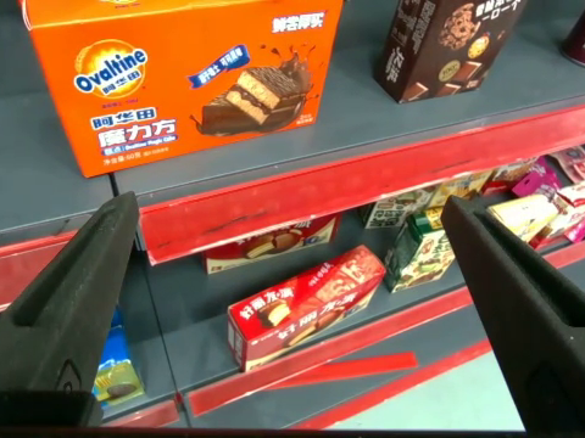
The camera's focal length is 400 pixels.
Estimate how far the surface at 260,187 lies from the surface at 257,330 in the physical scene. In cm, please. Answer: 28.2
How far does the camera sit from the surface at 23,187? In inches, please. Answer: 9.2
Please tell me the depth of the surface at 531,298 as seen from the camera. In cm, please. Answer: 8.5
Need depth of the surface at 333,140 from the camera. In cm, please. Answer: 29.3
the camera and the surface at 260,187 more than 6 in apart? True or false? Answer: true
